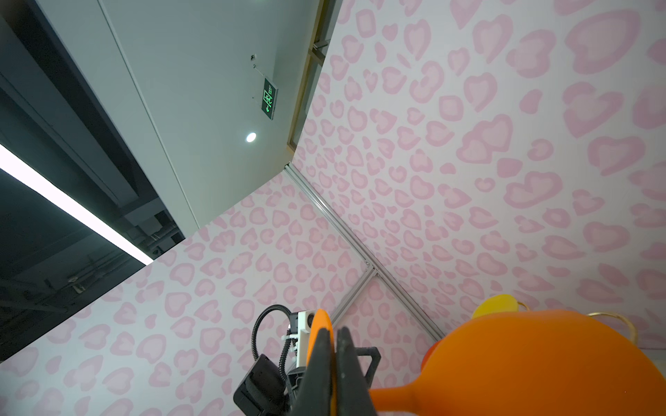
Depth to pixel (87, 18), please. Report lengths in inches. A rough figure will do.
42 in
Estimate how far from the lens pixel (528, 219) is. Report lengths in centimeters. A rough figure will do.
51 cm
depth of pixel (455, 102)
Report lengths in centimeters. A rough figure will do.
49 cm
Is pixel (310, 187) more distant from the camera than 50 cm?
Yep
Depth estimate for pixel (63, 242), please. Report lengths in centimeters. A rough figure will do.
236 cm
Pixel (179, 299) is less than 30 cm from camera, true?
Nope
